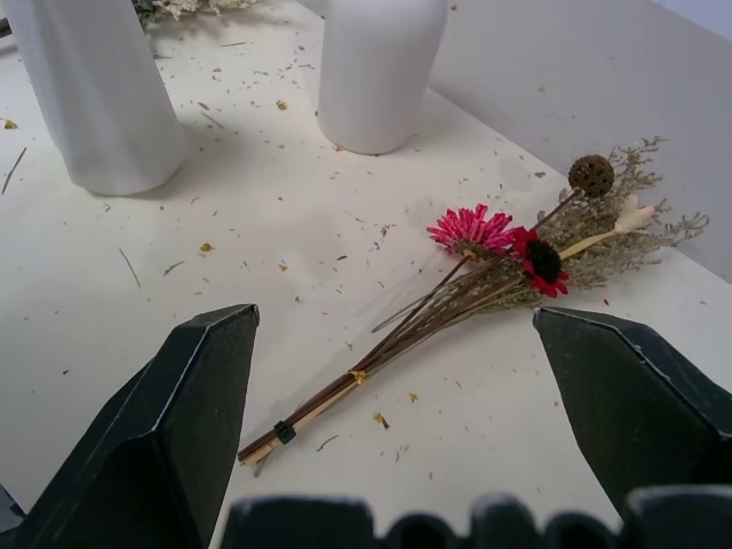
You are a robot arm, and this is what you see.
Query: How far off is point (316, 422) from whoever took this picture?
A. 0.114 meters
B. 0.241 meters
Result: B.
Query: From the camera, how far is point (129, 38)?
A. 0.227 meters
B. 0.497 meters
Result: A.
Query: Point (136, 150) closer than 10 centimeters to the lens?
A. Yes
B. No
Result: B.
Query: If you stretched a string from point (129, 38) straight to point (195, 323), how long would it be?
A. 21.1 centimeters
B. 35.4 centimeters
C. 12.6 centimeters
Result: A.
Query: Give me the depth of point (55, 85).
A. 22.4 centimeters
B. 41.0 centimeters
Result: A.
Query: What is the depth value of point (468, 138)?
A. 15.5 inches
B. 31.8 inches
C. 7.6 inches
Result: A.
